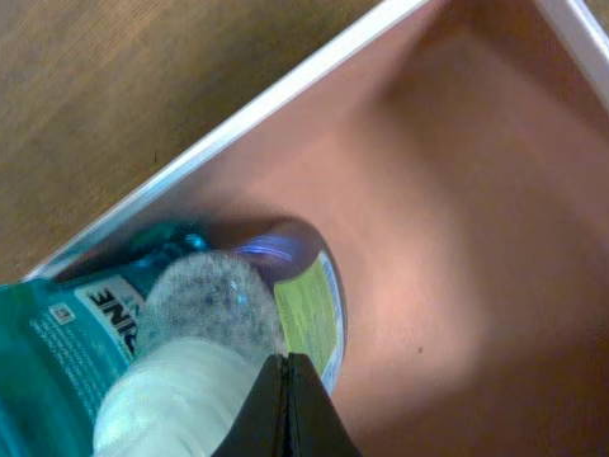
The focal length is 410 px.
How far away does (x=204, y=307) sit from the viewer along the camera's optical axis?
111mm

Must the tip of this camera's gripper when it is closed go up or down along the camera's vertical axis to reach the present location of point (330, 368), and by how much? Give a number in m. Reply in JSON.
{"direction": "down", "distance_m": 0.022}

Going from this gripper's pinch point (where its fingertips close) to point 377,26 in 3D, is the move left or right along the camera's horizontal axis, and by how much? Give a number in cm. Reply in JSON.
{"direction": "right", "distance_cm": 2.3}

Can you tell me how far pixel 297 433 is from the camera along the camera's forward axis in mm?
60

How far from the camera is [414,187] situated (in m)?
0.196

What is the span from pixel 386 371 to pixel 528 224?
3.80 inches

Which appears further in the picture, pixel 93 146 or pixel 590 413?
pixel 93 146

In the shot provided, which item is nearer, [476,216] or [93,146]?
[476,216]

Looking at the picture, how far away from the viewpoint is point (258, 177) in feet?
0.688

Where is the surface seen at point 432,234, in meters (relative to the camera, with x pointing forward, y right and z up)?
(0.196, 0.060, -0.003)

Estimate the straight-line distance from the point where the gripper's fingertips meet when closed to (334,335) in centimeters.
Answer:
8.1

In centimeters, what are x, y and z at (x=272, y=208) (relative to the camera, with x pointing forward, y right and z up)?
(21.4, -1.7, 1.0)

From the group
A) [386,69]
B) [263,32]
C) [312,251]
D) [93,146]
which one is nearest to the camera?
[386,69]

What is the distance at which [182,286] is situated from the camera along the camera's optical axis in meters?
0.117

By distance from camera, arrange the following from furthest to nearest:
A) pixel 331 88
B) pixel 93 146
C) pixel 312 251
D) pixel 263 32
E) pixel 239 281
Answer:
pixel 93 146
pixel 263 32
pixel 312 251
pixel 331 88
pixel 239 281

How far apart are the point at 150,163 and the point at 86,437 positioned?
0.158 m

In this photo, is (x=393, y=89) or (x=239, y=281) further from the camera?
(x=393, y=89)

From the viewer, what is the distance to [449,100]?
0.187 m

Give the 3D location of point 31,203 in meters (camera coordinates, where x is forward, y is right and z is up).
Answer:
(0.252, -0.172, 0.016)

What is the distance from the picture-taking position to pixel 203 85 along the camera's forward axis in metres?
0.216

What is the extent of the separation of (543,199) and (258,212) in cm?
13.3

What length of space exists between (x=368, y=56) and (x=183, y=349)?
0.322ft

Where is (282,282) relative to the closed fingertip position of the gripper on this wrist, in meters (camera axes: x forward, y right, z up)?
(0.033, -0.003, 0.017)

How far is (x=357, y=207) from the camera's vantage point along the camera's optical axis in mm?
204

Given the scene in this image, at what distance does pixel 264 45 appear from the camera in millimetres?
206

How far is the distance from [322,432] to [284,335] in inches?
2.27
